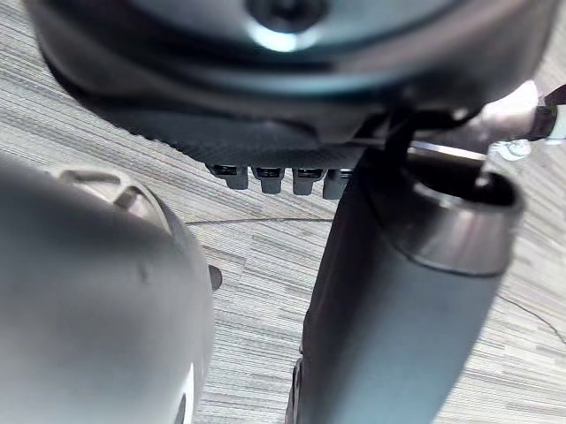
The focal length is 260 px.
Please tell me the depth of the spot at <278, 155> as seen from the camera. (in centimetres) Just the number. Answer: 6.0
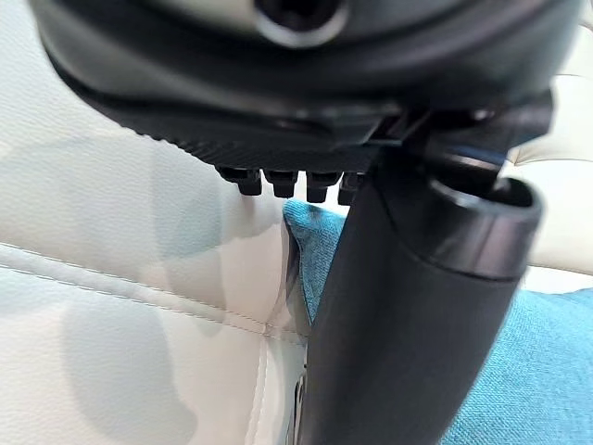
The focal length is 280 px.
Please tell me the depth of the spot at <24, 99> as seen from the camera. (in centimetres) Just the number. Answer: 11.0
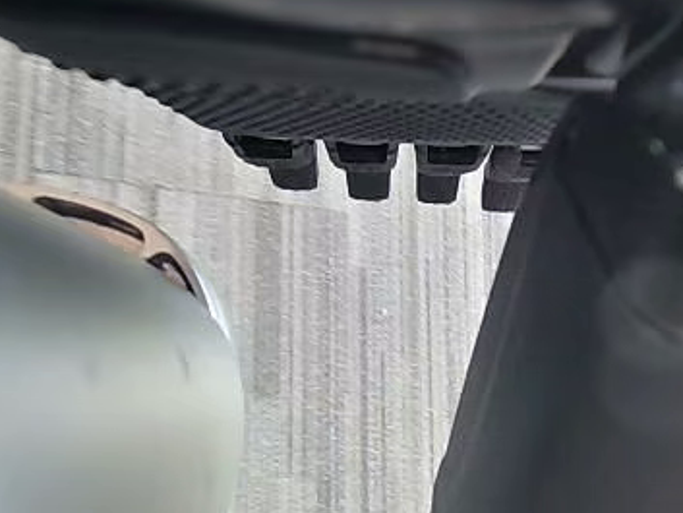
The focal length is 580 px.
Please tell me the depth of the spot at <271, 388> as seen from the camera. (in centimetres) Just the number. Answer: 60.9
